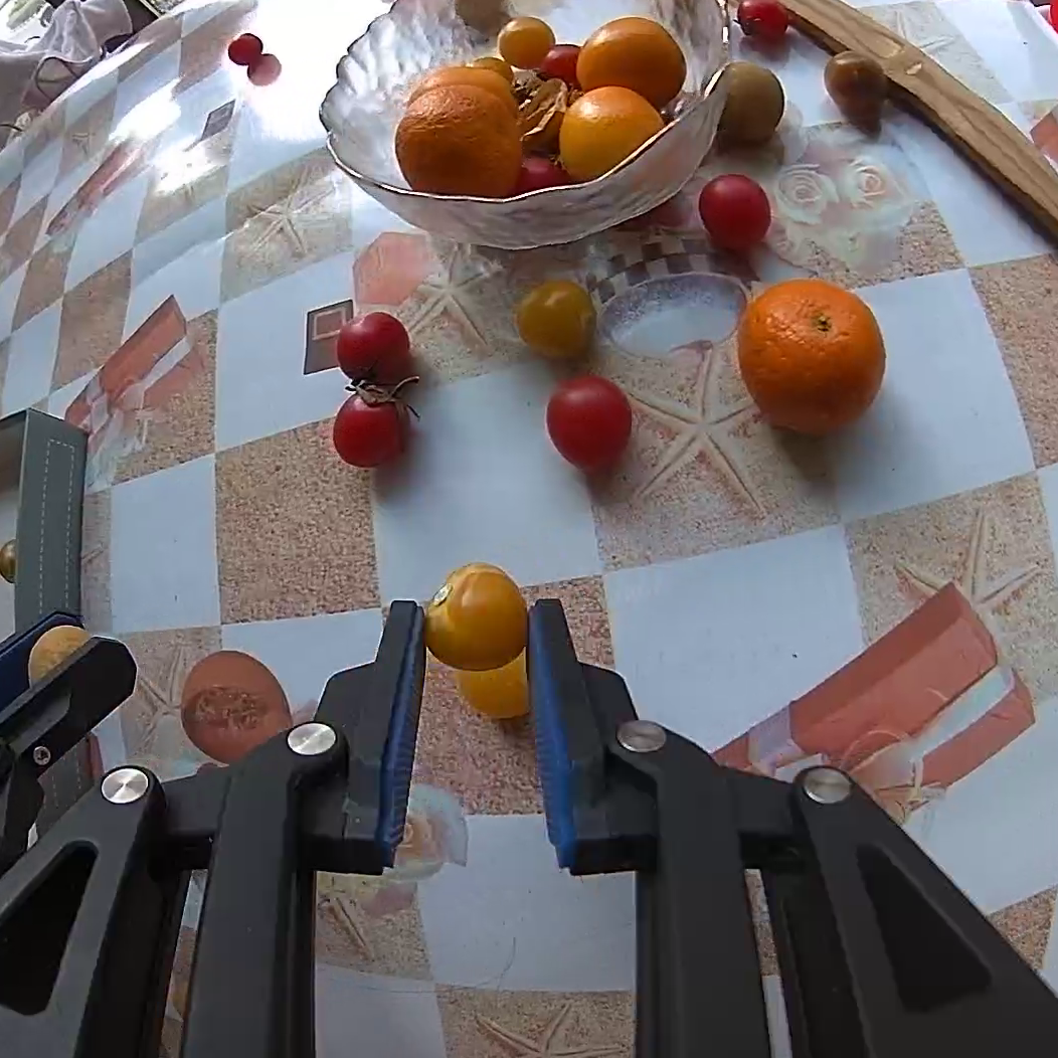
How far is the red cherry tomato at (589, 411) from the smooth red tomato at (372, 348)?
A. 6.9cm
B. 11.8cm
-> A
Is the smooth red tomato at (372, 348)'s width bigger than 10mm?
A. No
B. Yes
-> B
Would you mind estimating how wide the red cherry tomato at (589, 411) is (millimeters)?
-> 22mm
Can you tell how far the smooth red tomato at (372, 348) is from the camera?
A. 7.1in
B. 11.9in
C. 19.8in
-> A
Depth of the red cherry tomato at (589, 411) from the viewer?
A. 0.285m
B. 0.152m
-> B
